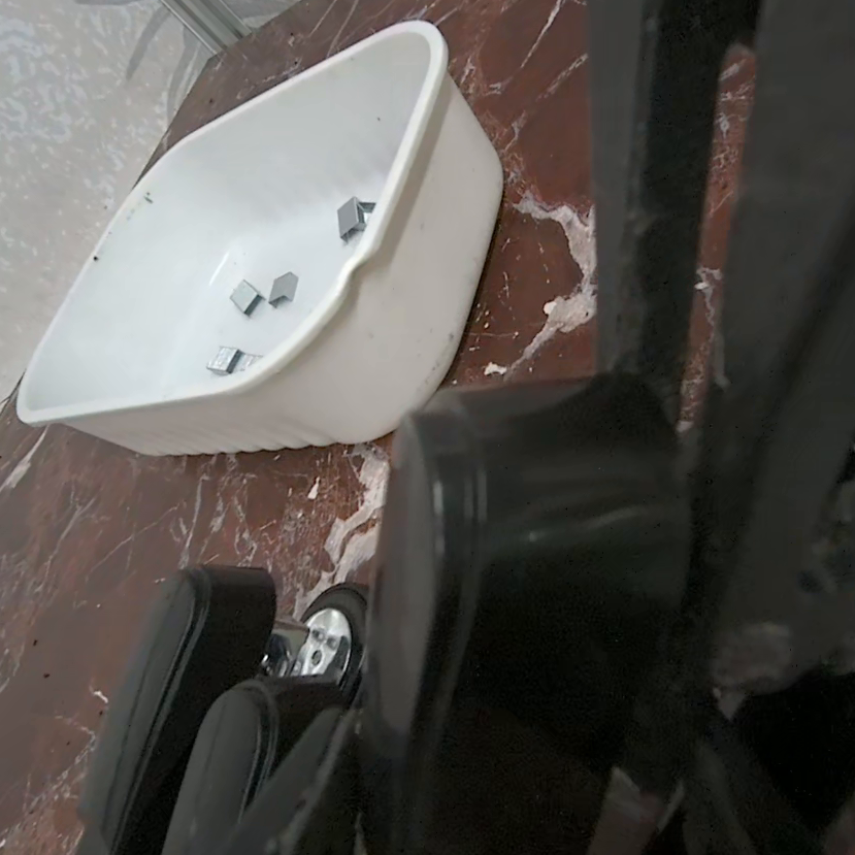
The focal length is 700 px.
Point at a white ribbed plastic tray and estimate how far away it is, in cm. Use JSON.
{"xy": [369, 128], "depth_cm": 33.7}
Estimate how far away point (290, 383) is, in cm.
22.5
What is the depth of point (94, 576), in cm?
34.3
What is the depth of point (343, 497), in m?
0.268
